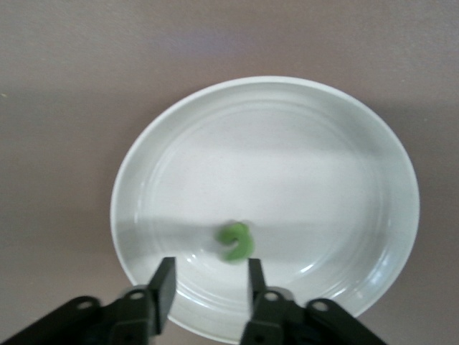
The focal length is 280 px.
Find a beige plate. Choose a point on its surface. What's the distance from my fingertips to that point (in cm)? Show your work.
Where the fingertips would meet: at (213, 274), depth ≈ 16.4 cm
Beige plate: at (287, 144), depth ≈ 18.0 cm
Ahead = object depth − fingertip depth = 18.0 − 16.4 = 1.6 cm
Right of the fingertips ≈ 4.7 cm
Down from the fingertips ≈ -7.9 cm
Total distance = √(ahead² + right² + down²) = √(1.6² + 4.7² + (-7.9)²) = 9.3 cm
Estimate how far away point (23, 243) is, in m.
0.215
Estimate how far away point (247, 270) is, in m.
0.215
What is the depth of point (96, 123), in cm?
18.2
